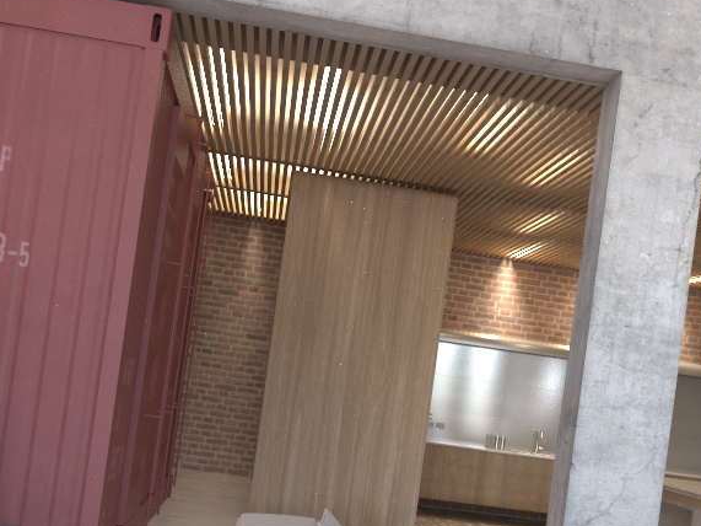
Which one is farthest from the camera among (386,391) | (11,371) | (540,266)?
(540,266)

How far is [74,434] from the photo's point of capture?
558 centimetres

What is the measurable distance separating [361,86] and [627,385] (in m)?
2.58

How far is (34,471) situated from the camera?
555 centimetres

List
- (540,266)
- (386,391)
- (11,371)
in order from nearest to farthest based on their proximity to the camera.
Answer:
(11,371), (386,391), (540,266)

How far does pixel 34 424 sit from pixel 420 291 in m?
4.67

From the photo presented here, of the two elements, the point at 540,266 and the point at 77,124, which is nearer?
the point at 77,124

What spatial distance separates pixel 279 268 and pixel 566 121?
6.90m

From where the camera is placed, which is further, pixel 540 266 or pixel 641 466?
pixel 540 266

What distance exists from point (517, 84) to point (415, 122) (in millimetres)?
1322

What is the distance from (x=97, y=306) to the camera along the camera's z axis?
5.66 meters

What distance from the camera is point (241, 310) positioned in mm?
13450

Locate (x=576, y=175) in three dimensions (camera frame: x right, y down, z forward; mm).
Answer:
(1790, -690, 8569)

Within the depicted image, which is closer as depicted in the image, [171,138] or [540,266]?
[171,138]

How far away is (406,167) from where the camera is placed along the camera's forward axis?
9.15 meters

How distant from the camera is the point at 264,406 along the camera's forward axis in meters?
9.42

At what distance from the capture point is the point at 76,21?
5.79 meters

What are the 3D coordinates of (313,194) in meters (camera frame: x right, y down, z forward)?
(-0.32, -0.59, 9.65)

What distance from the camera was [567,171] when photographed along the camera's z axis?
8.43 meters

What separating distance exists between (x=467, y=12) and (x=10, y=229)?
2.64 m

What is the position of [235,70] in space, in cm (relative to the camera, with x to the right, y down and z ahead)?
(-81, -135, 791)

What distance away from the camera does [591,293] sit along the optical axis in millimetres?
5810

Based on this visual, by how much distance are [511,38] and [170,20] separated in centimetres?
180
